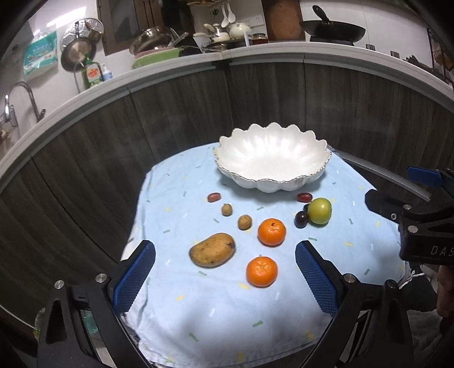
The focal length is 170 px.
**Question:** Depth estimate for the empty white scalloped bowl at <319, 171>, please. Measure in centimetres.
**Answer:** Approximately 30.1 centimetres.

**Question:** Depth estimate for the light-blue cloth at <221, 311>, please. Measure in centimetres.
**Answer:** Approximately 20.4 centimetres.

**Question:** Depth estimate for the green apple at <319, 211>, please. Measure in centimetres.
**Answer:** Approximately 26.4 centimetres.

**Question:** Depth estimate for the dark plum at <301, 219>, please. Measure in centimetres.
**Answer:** Approximately 28.3 centimetres.

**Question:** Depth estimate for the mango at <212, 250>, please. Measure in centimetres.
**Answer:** Approximately 25.4 centimetres.

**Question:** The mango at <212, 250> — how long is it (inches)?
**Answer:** Approximately 2.9 inches.

